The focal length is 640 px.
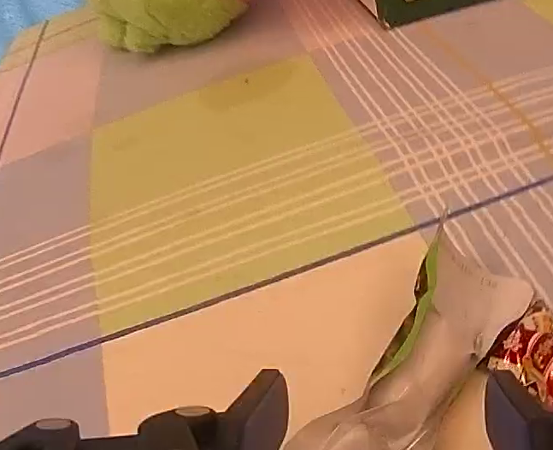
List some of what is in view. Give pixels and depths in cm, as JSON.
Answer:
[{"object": "checked tablecloth", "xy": [252, 165], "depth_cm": 33.2}, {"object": "silver wrapper", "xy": [424, 381], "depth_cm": 19.9}]

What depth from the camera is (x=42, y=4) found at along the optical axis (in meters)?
0.814

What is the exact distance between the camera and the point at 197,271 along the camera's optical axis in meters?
0.289

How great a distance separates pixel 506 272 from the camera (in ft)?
0.798

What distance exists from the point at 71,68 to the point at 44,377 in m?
0.302

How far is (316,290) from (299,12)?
0.863 feet

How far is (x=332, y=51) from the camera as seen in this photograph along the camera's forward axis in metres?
0.396

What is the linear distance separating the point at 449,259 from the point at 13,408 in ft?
0.649

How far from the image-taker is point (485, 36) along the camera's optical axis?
14.47 inches

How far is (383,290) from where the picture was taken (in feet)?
0.833

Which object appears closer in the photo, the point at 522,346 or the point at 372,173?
the point at 522,346

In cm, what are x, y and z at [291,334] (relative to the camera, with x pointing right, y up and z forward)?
(0.6, -4.3, 25.1)

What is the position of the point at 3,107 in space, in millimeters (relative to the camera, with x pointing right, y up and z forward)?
(-224, 93, 480)

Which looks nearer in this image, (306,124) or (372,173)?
(372,173)

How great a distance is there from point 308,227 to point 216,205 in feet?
0.175

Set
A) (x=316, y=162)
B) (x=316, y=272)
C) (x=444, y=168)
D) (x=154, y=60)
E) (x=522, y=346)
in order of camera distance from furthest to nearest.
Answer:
(x=154, y=60) > (x=316, y=162) > (x=444, y=168) > (x=316, y=272) > (x=522, y=346)

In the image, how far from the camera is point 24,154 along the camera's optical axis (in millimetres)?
412

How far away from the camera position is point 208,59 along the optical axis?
43.2 cm
